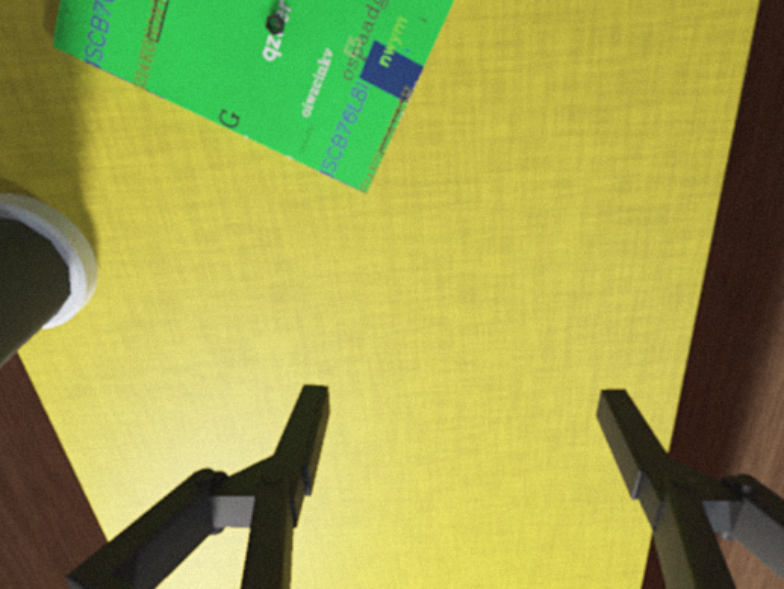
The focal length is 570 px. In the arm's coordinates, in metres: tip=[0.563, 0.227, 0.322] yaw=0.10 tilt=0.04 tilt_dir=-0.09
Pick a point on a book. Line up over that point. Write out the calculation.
Book: at (253, 74)
Spot straight below the gripper: (427, 180)
Offset right in the image: about -0.101 m
Offset up in the image: about 0.062 m
Image right, in the arm's axes = (cos(yaw), sin(yaw)) = (cos(0.10), sin(0.10)) = (0.995, 0.100)
Image up, in the arm's axes = (-sin(yaw), cos(yaw)) = (-0.100, 0.995)
Move = offset right * image right + offset up * image up = -0.101 * (0.995, 0.100) + 0.062 * (-0.100, 0.995) = (-0.107, 0.052) m
Goal = tip + move = (0.563, 0.227) + (-0.107, 0.052) = (0.456, 0.279) m
Distance to move = sqrt((-0.107)^2 + 0.052^2) = 0.119 m
Lined up before the move (within 0.02 m)? 0.119 >= 0.02, so no
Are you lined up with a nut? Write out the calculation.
Nut: at (268, 26)
Spot straight below the gripper: (427, 180)
Offset right in the image: about -0.089 m
Offset up in the image: about 0.087 m
Image right, in the arm's axes = (cos(yaw), sin(yaw)) = (cos(0.10), sin(0.10)) = (0.995, 0.100)
Image up, in the arm's axes = (-sin(yaw), cos(yaw)) = (-0.100, 0.995)
Move = offset right * image right + offset up * image up = -0.089 * (0.995, 0.100) + 0.087 * (-0.100, 0.995) = (-0.097, 0.078) m
Goal = tip + move = (0.563, 0.227) + (-0.097, 0.078) = (0.466, 0.305) m
Distance to move = sqrt((-0.097)^2 + 0.078^2) = 0.124 m
Lined up (within 0.02 m)? 0.124 >= 0.02, so no
